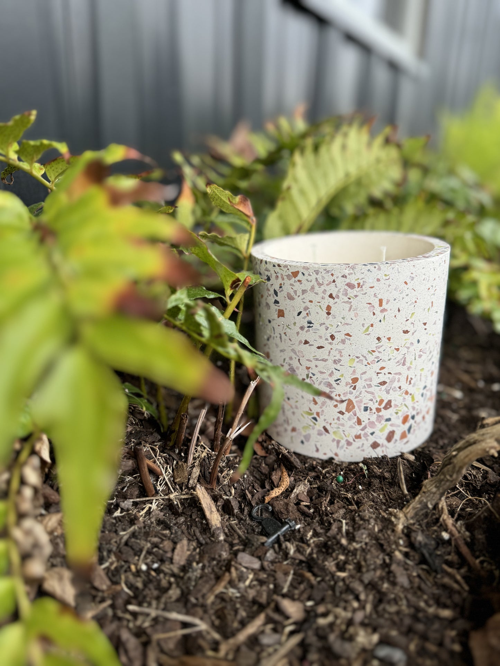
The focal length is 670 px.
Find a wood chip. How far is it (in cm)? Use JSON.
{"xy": [210, 512], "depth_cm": 29.6}
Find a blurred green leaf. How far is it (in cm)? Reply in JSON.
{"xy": [81, 441], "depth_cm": 19.3}
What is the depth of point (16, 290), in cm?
20.2
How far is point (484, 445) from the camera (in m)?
0.269
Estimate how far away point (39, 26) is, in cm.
41.1
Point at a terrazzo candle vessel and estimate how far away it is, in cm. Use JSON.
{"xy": [354, 337], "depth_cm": 30.9}
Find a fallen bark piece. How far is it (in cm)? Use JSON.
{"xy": [458, 538], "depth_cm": 28.2}
